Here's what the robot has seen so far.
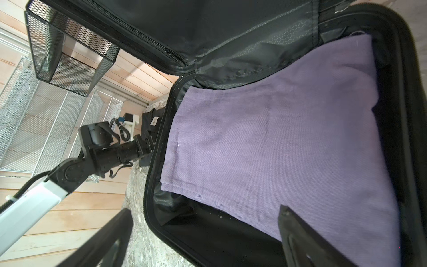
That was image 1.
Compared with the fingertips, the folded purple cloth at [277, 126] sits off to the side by twelve centimetres to the right.
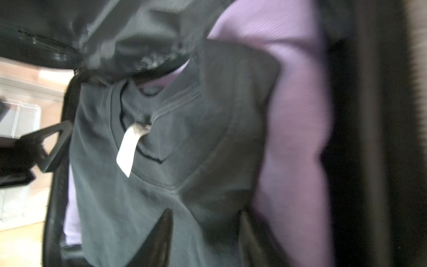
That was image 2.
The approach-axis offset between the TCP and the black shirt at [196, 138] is two centimetres.
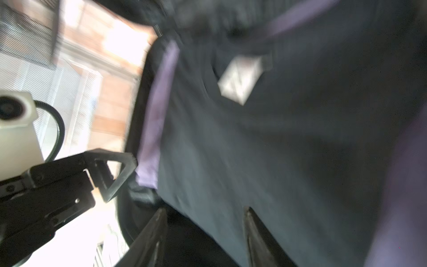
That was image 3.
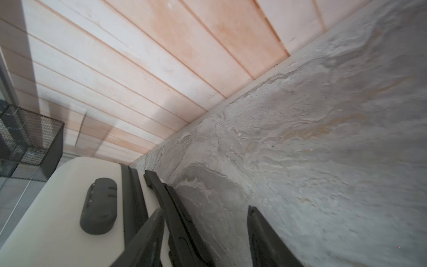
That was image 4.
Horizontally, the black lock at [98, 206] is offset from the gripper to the left.
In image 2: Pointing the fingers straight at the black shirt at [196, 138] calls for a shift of zero centimetres to the left and four centimetres up.
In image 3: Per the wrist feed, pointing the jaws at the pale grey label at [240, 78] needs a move up.
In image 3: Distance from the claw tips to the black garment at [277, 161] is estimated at seven centimetres.
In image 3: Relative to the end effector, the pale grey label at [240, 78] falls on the right.
